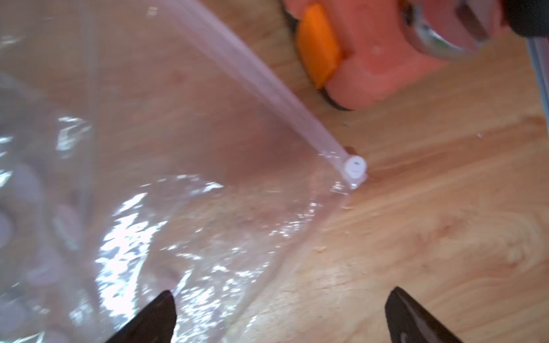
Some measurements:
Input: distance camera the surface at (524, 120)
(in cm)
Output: The depth is 17.0 centimetres.
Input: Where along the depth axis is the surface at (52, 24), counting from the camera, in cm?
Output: Roughly 16.1 centimetres.
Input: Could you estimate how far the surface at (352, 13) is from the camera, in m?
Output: Its depth is about 0.112 metres.
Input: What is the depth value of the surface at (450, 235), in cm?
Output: 17.1 centimetres or so.
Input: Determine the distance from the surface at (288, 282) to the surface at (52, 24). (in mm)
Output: Looks like 241 millimetres.
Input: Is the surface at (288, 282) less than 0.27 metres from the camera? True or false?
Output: true
